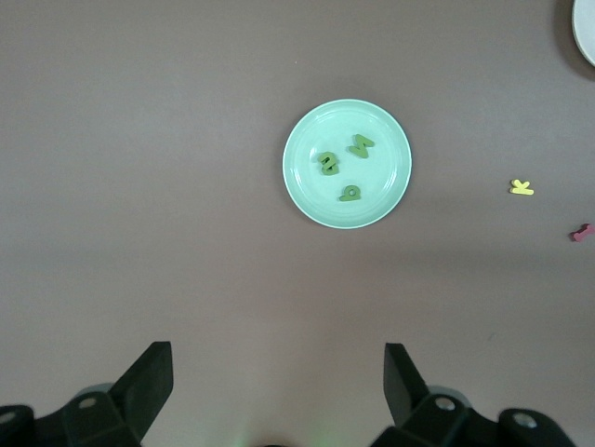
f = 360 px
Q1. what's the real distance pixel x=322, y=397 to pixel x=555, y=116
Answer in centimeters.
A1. ~61.6 cm.

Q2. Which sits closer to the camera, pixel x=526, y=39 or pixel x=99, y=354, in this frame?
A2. Pixel x=526, y=39.

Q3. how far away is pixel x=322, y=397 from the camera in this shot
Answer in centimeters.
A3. ~67.2 cm.

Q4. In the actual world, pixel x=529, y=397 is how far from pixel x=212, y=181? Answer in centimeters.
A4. ~68.6 cm.

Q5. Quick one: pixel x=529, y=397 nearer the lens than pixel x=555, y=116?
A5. No.

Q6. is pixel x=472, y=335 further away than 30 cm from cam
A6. Yes.

